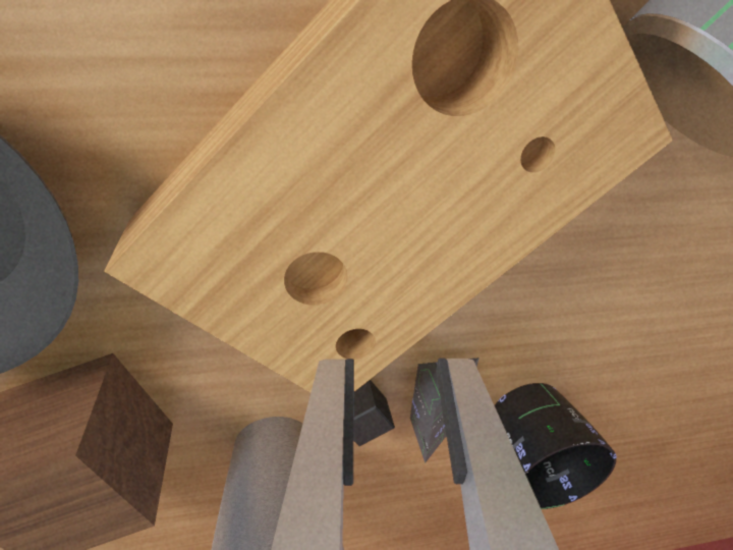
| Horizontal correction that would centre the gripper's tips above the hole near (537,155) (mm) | 78 |
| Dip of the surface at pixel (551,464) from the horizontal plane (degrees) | 82 |
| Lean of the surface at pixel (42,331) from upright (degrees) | 33 |
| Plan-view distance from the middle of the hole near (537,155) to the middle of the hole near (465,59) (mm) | 48 |
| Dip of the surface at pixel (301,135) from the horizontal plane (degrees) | 0 |
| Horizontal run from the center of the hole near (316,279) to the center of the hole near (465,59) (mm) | 97 |
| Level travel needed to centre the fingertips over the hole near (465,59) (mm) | 73 |
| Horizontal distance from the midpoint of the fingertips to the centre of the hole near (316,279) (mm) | 24 |
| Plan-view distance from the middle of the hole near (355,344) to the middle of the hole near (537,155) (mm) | 110 |
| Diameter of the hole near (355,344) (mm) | 19 |
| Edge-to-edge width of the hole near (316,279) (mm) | 26 |
